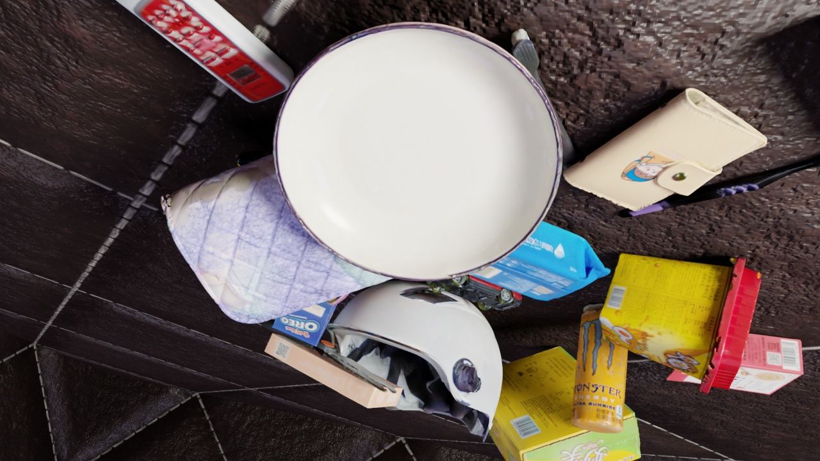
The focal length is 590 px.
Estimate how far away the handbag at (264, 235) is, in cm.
50.5
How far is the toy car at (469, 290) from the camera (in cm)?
68.9
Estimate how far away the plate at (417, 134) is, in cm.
40.6
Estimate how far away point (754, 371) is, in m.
0.715
